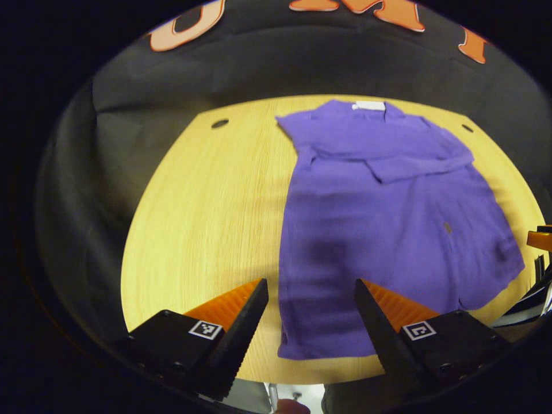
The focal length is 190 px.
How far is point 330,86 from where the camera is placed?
0.387 meters

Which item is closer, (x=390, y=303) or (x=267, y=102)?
(x=390, y=303)

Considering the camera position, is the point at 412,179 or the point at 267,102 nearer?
the point at 412,179

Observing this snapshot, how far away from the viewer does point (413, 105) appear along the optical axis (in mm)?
360

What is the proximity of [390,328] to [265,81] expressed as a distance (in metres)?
0.573

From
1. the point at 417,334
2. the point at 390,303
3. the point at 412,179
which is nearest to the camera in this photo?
the point at 417,334

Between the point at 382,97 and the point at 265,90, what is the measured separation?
341 mm

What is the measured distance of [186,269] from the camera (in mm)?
276

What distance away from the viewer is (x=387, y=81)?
1.049ft

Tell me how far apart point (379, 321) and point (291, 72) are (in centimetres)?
55.1

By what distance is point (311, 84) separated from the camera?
1.282 feet

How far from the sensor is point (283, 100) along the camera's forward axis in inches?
18.37

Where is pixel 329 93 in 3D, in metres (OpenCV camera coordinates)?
(0.131, -0.369, 0.414)

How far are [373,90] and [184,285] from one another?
68.1cm

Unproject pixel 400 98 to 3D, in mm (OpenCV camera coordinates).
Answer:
(349, -383, 366)

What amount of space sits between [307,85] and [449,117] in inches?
18.41

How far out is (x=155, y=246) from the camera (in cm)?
31.8

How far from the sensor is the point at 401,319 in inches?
2.57

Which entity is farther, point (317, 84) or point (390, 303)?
point (317, 84)

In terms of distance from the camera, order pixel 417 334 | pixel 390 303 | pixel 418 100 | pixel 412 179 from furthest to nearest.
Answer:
pixel 418 100
pixel 412 179
pixel 390 303
pixel 417 334

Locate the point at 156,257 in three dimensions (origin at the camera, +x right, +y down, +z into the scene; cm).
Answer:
(-25.1, 11.0, 30.5)

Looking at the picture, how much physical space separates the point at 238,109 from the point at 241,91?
0.083m

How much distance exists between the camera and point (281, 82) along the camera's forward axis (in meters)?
0.393
